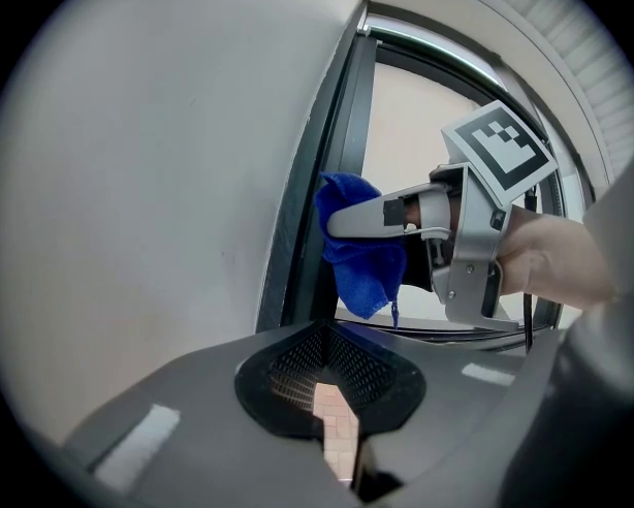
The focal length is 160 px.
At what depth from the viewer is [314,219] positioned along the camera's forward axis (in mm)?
219

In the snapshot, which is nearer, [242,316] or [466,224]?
[466,224]

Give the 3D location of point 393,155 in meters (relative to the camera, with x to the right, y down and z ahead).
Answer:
(0.166, -0.215, 0.282)

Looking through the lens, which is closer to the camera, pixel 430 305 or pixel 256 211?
pixel 256 211

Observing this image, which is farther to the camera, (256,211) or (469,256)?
(256,211)

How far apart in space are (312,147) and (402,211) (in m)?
0.17

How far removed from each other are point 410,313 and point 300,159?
13.48 inches

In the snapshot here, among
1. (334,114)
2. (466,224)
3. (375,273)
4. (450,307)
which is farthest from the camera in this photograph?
(334,114)

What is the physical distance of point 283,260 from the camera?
0.20 m

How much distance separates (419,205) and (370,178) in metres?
0.22

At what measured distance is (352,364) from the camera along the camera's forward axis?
77mm

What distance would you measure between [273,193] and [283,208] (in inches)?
1.08

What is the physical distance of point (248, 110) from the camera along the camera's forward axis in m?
0.09

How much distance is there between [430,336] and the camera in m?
0.21

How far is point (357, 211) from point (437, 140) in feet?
1.27

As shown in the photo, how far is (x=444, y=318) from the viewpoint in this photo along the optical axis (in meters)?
0.27

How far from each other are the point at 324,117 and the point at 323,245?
20.0 centimetres

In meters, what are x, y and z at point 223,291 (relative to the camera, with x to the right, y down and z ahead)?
(-0.082, 0.033, 0.125)

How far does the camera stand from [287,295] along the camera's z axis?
20.5cm

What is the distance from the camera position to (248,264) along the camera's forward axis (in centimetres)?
16.0

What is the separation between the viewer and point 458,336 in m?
0.21

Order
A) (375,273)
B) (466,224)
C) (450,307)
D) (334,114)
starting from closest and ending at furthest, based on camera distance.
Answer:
(466,224) → (450,307) → (375,273) → (334,114)

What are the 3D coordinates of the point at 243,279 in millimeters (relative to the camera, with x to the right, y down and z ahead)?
(-77, 27, 155)
